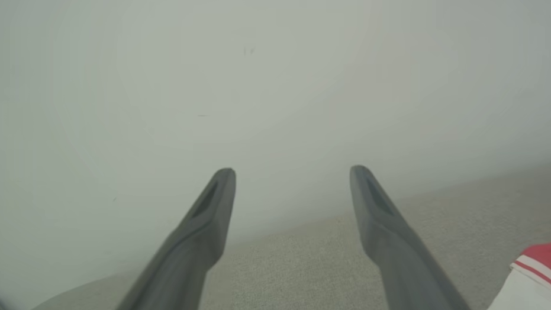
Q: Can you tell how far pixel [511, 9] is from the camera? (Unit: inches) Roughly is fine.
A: roughly 19 inches
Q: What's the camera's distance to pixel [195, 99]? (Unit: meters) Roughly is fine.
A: roughly 0.53 meters
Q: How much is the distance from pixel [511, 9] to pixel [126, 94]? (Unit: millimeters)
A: roughly 728 millimeters
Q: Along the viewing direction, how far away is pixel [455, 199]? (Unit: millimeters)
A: roughly 391 millimeters
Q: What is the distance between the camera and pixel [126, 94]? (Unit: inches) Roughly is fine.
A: roughly 21 inches
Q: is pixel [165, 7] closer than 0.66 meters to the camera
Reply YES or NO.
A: YES
